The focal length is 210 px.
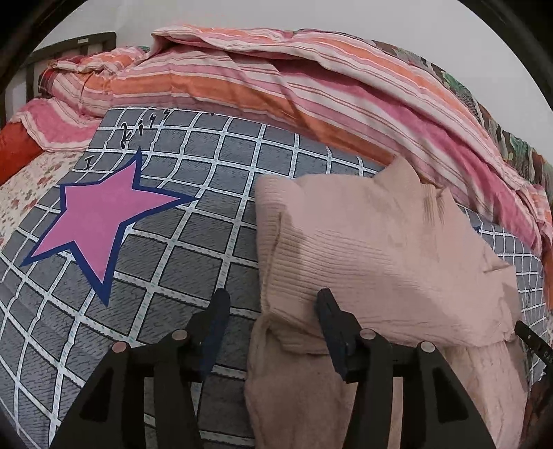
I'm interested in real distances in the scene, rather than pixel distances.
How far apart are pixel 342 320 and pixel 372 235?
0.382ft

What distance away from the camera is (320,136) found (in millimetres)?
255

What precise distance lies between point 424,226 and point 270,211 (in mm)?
198

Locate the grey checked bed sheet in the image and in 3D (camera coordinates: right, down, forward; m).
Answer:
(207, 242), at (-0.049, 0.002, 0.154)

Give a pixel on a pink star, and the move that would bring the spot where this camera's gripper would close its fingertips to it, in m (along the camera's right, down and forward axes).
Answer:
(100, 221), offset (-0.150, -0.051, 0.009)

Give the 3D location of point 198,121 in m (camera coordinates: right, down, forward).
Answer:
(-0.092, -0.145, 0.220)

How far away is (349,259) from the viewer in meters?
0.131

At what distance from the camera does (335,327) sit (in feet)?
0.270

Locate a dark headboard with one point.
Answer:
(69, 45)

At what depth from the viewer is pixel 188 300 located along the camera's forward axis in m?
0.118

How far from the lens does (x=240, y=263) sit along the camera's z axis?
0.486ft

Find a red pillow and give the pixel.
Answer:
[14, 152]

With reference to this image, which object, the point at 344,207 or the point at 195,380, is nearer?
the point at 195,380

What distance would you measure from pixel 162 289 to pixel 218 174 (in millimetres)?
140

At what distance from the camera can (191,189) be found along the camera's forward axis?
0.192 metres

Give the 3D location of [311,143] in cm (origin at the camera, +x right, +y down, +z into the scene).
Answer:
(4.7, -11.8, 23.8)

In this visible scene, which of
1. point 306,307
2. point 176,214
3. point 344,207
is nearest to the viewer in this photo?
point 306,307

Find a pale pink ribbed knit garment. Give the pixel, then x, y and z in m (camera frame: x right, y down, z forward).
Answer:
[380, 259], at (0.077, 0.014, 0.140)

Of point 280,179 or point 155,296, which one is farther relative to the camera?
point 280,179

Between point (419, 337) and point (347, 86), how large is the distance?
11.46 inches

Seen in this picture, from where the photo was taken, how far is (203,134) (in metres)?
0.217

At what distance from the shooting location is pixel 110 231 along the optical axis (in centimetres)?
13.6
